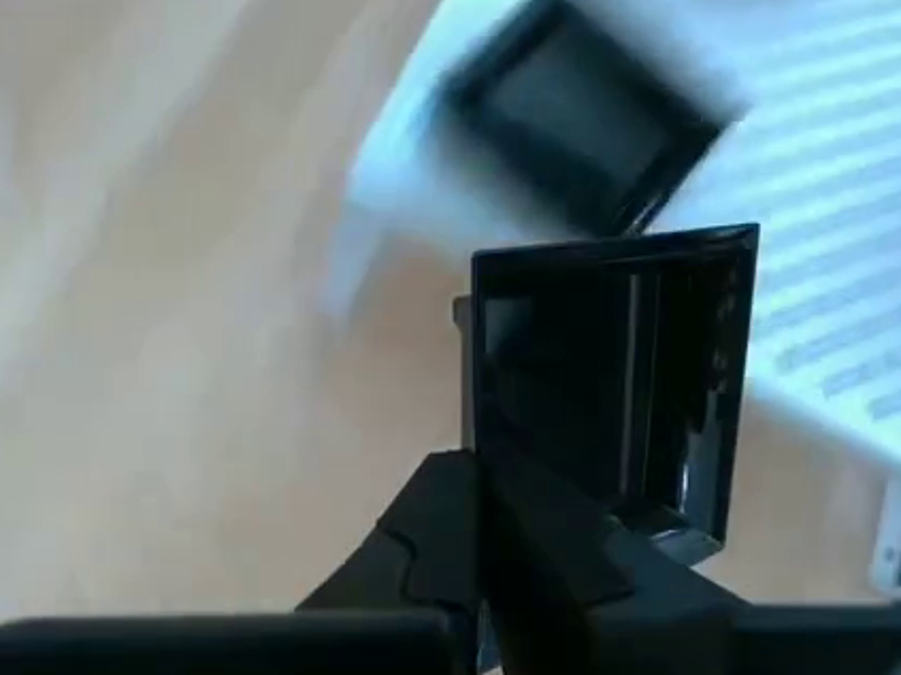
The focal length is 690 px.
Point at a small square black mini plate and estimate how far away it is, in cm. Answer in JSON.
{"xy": [559, 99], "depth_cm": 18.8}
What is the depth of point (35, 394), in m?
0.272
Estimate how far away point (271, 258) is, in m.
0.307
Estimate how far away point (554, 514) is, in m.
0.077
